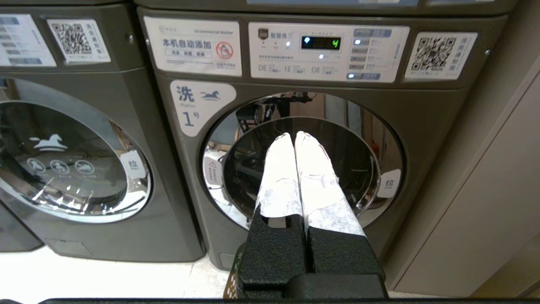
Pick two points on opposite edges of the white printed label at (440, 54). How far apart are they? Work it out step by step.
Physical size ≈ 8.8 cm
Edge pixels: (440, 79), (441, 32)
Size in the image = √((441 - 440)² + (79 - 32)²) = 47 px
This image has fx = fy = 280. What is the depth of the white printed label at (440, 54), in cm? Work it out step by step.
Depth = focal length · physical size / size in the image = 280 · 8.8 / 47 = 52.4 cm
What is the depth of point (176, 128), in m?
0.683
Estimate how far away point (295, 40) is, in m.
0.497
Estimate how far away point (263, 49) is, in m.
0.515
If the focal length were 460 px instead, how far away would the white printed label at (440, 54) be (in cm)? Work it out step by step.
Depth = focal length · physical size / size in the image = 460 · 8.8 / 47 = 86.1 cm
